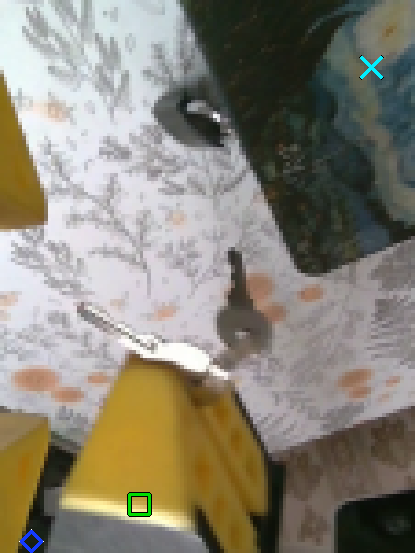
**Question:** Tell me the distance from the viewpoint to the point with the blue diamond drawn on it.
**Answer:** Its depth is about 16.1 in.

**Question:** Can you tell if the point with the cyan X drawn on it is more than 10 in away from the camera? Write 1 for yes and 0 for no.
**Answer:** 0

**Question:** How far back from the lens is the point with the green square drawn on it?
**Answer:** Its depth is about 4.1 in.

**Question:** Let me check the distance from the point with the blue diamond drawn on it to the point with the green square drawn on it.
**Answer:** Somewhere around 15.2 in.

